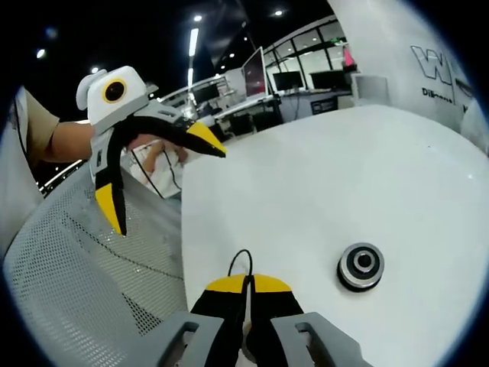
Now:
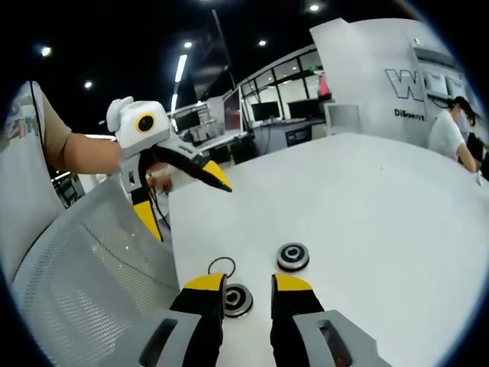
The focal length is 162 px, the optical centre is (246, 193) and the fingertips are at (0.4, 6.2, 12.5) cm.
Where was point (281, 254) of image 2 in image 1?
[347, 261]
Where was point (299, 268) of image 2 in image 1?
[368, 288]
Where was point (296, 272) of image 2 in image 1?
[362, 290]
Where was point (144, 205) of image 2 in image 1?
[106, 189]
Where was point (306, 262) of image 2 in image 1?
[378, 280]
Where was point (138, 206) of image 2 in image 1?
[100, 190]
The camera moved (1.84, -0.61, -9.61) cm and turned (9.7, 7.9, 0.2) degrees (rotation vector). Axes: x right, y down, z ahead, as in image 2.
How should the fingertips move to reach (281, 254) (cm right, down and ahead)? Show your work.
Match in image 1: (347, 261)
Lens distortion: too large to triangulate
Estimated depth ≈ 19.6 cm
Right of the camera ≈ 4.5 cm
Down from the camera ≈ 7.9 cm
Offset = (right, down, depth) - fingertips = (4.5, 7.9, 19.6) - (0.4, 6.2, 12.5) = (4.1, 1.7, 7.1) cm
Between the fingers? no
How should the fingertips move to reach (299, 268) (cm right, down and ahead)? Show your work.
Match in image 1: (368, 288)
Lens distortion: too large to triangulate
Estimated depth ≈ 17.8 cm
Right of the camera ≈ 6.5 cm
Down from the camera ≈ 9.3 cm
Offset = (right, down, depth) - fingertips = (6.5, 9.3, 17.8) - (0.4, 6.2, 12.5) = (6.1, 3.1, 5.3) cm
Between the fingers? no
